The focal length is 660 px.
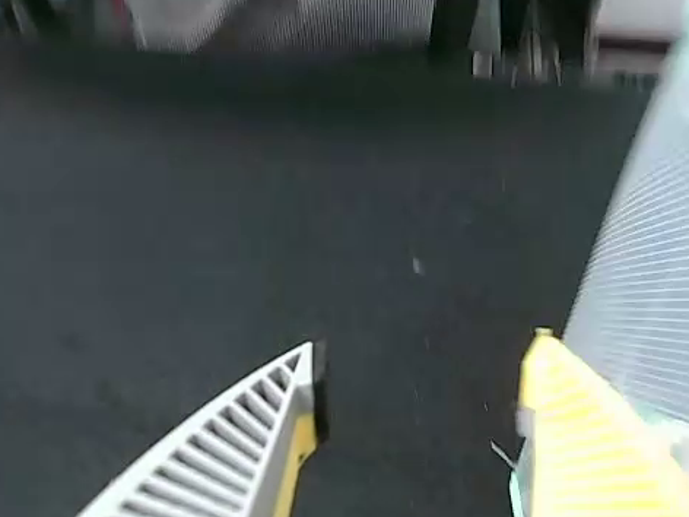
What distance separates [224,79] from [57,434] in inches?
11.65

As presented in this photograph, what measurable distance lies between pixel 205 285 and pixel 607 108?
321 millimetres

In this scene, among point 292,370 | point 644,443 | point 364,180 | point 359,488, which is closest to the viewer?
point 644,443

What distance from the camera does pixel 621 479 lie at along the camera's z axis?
0.301 ft

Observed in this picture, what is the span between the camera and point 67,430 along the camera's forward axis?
12.37 inches

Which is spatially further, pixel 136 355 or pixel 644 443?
pixel 136 355

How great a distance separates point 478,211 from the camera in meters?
0.41

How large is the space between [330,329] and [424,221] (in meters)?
0.10

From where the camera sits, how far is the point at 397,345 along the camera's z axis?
1.131ft

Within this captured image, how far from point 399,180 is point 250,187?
0.10 m

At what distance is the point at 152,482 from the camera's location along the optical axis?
0.10m

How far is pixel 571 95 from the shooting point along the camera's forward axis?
497 millimetres

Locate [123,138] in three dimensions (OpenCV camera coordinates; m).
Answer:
(-0.151, -0.082, 0.459)

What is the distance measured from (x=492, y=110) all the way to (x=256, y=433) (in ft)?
1.37

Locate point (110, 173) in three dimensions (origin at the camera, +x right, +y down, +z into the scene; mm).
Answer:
(-151, -55, 434)

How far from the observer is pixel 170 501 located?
94mm

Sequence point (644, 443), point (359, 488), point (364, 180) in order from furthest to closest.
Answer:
point (364, 180), point (359, 488), point (644, 443)

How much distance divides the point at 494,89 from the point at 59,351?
351 millimetres

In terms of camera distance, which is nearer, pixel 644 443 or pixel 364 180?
pixel 644 443

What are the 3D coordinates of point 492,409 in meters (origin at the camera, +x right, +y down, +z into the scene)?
(0.072, 0.073, 0.319)

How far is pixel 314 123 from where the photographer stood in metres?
0.47

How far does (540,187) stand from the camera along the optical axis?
0.43 m
